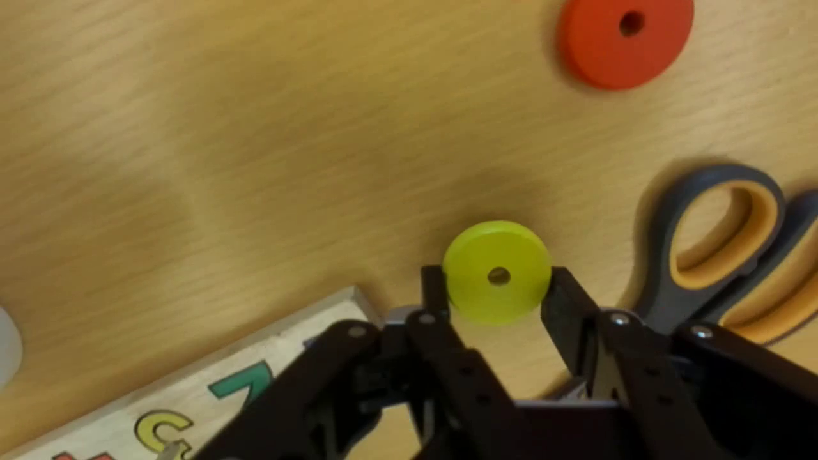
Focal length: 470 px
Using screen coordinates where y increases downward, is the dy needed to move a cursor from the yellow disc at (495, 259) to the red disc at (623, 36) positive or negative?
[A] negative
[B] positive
A
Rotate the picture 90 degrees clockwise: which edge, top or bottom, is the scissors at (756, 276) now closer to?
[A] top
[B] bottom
B
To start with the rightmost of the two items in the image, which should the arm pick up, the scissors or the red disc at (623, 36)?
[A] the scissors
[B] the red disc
A
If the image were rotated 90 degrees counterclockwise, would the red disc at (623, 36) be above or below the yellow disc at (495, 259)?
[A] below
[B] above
B
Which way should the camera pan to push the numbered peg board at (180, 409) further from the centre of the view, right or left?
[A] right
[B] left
A
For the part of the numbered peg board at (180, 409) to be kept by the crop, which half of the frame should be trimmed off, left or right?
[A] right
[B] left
A
